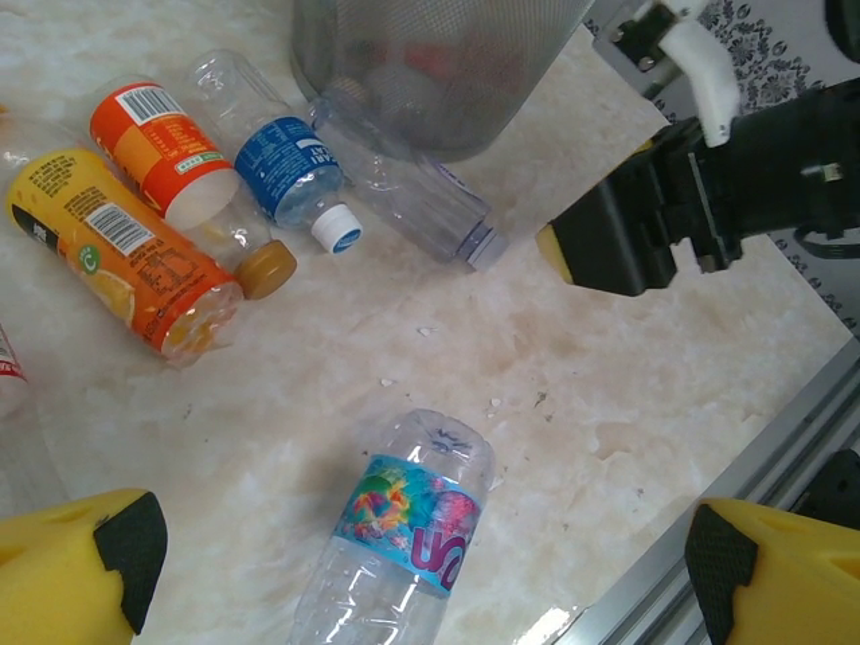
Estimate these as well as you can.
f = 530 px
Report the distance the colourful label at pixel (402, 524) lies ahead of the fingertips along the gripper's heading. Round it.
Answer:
12 cm
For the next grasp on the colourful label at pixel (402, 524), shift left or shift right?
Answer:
Left
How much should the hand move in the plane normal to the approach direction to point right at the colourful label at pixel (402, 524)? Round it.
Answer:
Left 1 cm, then down 13 cm
